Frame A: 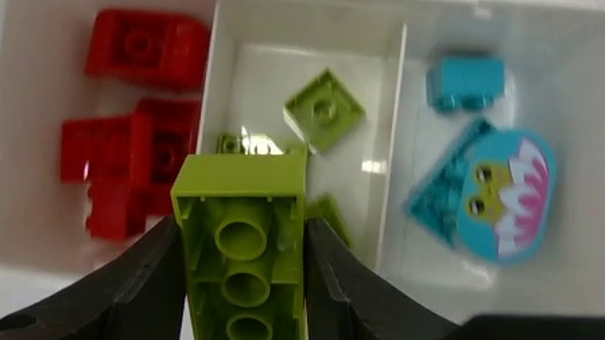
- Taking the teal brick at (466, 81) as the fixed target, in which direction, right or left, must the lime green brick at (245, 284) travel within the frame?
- Right.
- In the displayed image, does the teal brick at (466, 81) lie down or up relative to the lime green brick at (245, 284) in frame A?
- Up.
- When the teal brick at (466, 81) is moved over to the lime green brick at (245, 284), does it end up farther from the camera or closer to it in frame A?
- Closer.
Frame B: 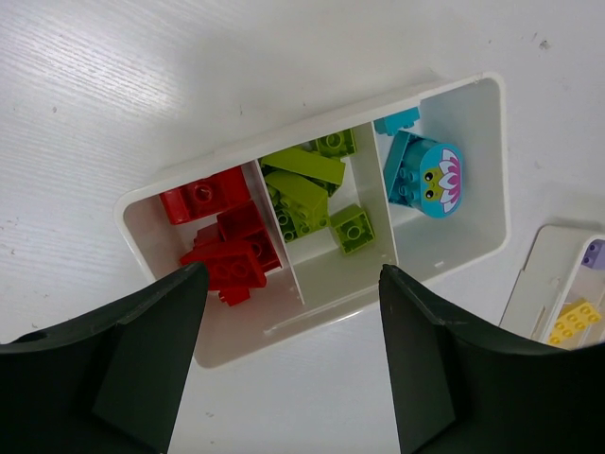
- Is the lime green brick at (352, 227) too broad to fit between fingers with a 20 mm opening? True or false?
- True.
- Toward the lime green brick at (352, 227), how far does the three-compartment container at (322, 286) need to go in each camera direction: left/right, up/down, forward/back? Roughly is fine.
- 27 mm to the right, 50 mm up, 15 mm forward.
